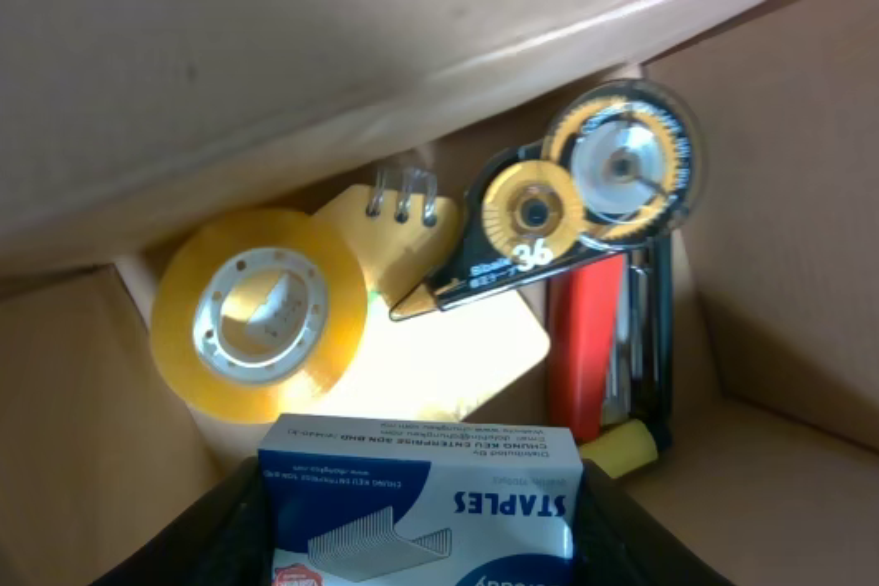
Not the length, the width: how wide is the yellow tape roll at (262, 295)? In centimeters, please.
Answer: 5.4 centimeters or so.
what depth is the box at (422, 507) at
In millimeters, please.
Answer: Its depth is about 82 millimeters.
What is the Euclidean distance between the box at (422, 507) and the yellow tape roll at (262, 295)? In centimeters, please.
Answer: Around 7.9 centimeters, point to point.
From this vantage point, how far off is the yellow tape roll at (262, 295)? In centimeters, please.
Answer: 14.1 centimeters, roughly.
